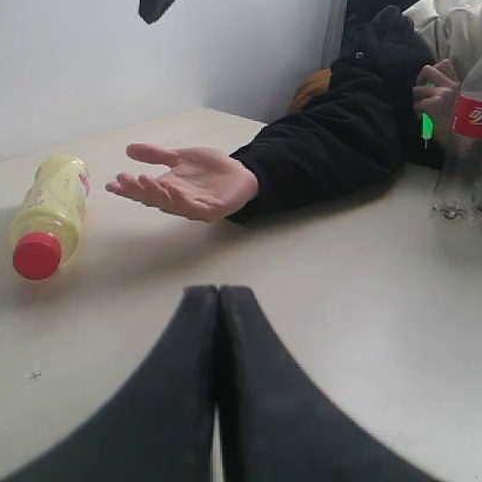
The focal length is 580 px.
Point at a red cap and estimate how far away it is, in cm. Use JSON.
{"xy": [38, 253], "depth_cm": 51.3}
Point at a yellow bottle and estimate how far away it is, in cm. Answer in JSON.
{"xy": [46, 228], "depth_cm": 53.4}
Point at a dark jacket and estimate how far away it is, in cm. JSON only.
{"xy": [354, 135], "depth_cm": 77.8}
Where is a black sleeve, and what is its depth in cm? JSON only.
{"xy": [330, 149], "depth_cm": 74.1}
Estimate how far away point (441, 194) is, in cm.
74.8
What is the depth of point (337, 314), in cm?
52.4
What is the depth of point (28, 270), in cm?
51.7
